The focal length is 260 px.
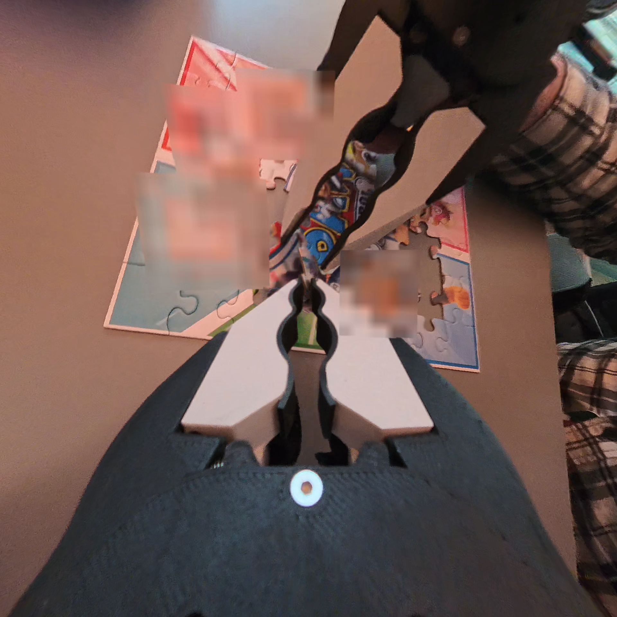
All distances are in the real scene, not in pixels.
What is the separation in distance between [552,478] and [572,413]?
0.372ft

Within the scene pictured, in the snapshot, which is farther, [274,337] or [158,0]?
[158,0]

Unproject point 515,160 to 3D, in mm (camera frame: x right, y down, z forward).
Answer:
(187, -134, 235)

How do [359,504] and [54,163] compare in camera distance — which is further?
[54,163]

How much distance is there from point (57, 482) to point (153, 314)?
3.46 inches

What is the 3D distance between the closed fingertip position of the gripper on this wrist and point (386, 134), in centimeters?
10.8

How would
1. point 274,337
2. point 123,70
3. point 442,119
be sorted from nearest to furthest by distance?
point 274,337, point 442,119, point 123,70

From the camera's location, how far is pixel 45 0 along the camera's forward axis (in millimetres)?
173

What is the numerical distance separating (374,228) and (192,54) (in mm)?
207

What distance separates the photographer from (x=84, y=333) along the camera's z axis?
5.43 inches

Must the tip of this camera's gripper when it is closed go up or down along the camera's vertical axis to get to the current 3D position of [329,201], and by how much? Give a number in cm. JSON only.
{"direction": "up", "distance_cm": 6.9}

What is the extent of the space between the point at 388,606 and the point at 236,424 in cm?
4.2

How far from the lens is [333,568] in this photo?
4.0 centimetres

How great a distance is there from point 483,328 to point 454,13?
0.20 metres

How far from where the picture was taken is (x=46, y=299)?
0.447 ft

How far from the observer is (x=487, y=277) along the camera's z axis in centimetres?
23.9

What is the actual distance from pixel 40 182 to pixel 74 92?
68mm

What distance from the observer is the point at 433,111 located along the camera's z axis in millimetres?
119

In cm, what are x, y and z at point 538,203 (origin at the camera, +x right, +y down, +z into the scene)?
(24.7, -11.3, 27.9)

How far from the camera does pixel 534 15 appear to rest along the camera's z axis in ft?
0.34

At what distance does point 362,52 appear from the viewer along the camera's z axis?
113mm

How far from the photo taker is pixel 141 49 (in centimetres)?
18.6

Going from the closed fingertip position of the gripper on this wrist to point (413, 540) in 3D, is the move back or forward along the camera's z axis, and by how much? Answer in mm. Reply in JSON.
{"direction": "back", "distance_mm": 109}

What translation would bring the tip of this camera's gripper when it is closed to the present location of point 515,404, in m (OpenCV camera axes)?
(0.171, 0.094, 0.062)

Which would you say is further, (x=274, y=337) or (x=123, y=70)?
(x=123, y=70)

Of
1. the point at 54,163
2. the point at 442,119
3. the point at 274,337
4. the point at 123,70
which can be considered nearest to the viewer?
the point at 274,337

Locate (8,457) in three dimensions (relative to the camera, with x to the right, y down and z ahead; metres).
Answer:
(-0.137, 0.068, 0.118)
